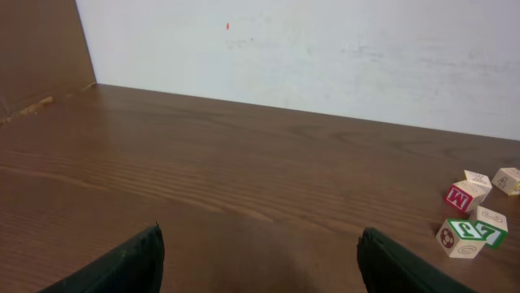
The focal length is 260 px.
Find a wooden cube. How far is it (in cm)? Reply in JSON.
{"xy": [506, 179], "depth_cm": 39.2}
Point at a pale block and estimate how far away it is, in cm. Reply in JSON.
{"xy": [479, 179], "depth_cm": 37.0}
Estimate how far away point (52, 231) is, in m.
0.29
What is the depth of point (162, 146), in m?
0.44
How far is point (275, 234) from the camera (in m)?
0.30
